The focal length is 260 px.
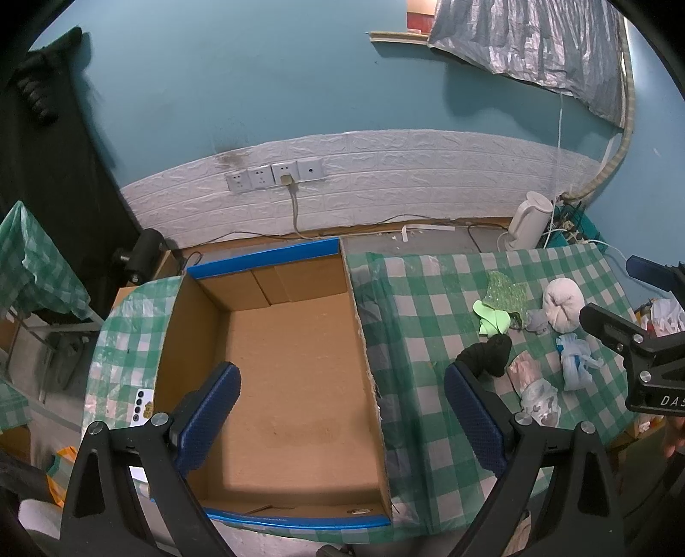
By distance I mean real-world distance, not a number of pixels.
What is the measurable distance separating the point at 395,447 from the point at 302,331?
0.20m

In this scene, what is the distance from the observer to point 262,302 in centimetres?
39.2

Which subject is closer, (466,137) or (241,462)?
(241,462)

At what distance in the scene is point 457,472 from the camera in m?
0.23

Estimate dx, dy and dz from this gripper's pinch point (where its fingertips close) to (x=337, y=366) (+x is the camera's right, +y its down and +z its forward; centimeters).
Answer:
(-0.4, 6.6, 20.1)

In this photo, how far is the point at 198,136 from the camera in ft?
2.12

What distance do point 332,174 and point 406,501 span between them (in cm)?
86.7

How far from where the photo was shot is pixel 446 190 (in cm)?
86.8

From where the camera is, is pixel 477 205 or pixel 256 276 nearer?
pixel 256 276

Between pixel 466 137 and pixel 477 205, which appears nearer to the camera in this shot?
pixel 466 137

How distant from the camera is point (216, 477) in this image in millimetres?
241

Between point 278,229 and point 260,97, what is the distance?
0.52 m

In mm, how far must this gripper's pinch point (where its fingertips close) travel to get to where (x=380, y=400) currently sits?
198

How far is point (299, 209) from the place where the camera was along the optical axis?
92.0 centimetres

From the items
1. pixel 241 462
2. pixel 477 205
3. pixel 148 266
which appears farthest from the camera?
pixel 477 205

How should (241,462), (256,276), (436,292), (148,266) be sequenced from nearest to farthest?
(241,462)
(256,276)
(436,292)
(148,266)

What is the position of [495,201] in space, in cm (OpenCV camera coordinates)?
(63.4, -35.8, 89.6)

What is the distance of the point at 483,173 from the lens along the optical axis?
796 millimetres

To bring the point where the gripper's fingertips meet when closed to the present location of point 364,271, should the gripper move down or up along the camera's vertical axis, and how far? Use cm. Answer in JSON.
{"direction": "up", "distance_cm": 6.3}

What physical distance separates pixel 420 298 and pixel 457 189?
0.69 meters

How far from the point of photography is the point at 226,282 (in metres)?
0.35

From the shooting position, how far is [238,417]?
0.30 meters

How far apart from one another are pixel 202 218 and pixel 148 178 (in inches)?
11.23

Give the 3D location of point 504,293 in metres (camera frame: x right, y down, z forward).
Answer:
(0.258, 0.008, 0.356)

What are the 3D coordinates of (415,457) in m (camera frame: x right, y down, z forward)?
(0.085, 0.191, 0.246)

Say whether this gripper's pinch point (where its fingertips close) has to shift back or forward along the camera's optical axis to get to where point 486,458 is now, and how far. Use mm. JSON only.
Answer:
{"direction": "back", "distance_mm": 67}

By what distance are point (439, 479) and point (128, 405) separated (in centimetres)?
48.0
